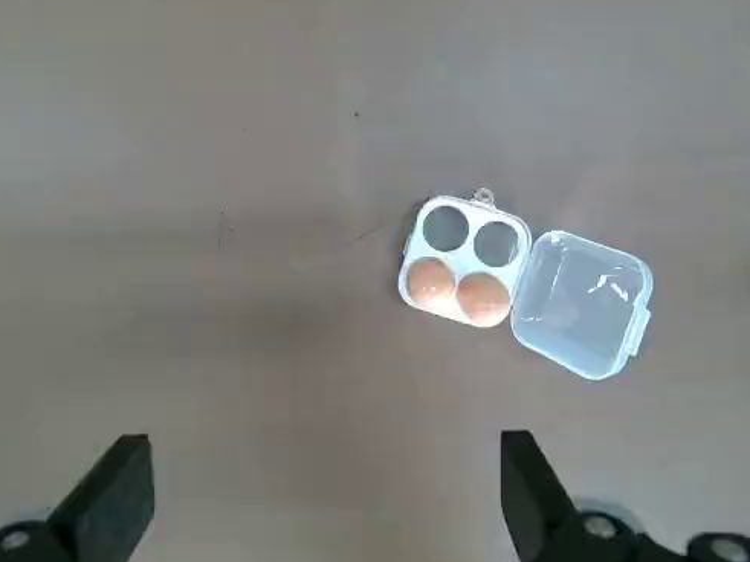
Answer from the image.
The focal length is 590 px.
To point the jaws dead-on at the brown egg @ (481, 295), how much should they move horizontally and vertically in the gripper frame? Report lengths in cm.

10.4 cm right; 3.9 cm down

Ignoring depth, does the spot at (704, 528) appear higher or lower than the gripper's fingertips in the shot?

lower

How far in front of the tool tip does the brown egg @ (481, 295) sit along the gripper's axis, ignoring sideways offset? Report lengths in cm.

32.9 cm

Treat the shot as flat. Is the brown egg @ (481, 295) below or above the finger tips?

above

